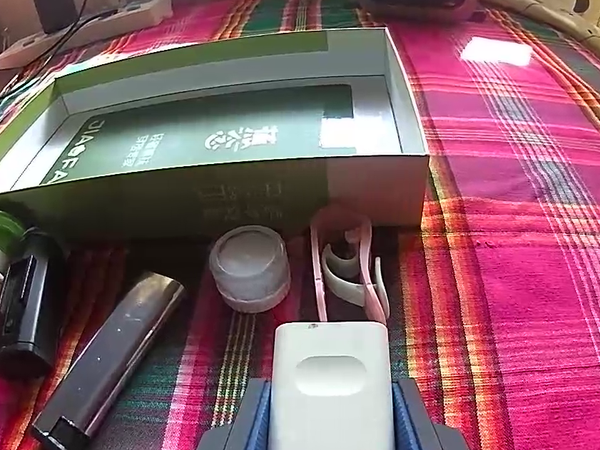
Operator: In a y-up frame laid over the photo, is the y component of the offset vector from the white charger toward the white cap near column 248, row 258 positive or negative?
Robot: Positive.
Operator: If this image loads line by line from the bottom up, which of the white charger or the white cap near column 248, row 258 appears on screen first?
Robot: The white charger.
